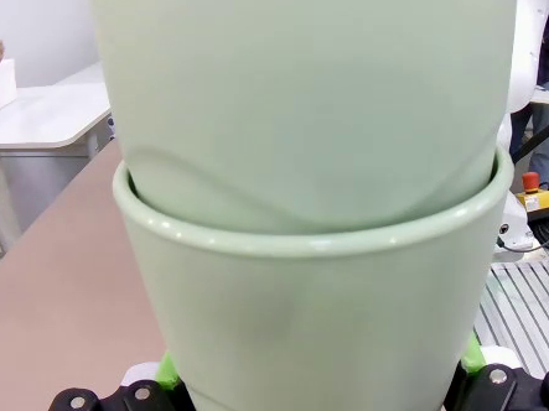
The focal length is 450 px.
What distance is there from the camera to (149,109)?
0.062m

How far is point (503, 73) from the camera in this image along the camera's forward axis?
6.3 cm

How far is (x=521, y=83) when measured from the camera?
2.072 feet

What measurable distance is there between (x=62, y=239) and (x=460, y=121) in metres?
0.665

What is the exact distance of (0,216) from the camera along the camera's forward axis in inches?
73.87

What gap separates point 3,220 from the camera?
1.890m

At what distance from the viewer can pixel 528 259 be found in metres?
0.804

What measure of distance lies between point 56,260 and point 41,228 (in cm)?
10.3

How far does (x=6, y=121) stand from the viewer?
118.6 cm

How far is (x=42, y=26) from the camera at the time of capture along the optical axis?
6.728 feet

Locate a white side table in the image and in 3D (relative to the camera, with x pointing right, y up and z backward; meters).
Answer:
(39, 123), at (-0.678, 0.230, -1.160)

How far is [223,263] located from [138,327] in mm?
454

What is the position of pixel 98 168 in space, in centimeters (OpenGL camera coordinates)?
(-34.8, 7.0, -84.4)

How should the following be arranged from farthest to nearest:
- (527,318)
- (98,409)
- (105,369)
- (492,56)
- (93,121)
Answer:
(93,121)
(527,318)
(105,369)
(98,409)
(492,56)

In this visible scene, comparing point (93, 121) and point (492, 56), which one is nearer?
point (492, 56)

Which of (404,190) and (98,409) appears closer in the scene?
(404,190)

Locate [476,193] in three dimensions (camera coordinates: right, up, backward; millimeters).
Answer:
(33, 2, -70)

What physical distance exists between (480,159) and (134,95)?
0.054m
